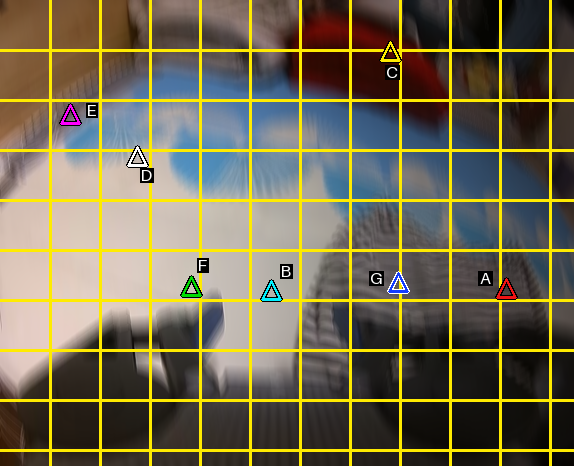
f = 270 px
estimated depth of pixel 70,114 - 19.5 inches
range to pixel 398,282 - 12.4 inches
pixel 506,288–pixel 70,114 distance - 41.1 inches
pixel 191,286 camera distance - 12.1 inches
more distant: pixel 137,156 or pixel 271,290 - Pixel 137,156
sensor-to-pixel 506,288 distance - 12.7 inches
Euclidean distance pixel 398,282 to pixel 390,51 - 27.3 inches
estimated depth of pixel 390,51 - 23.5 inches
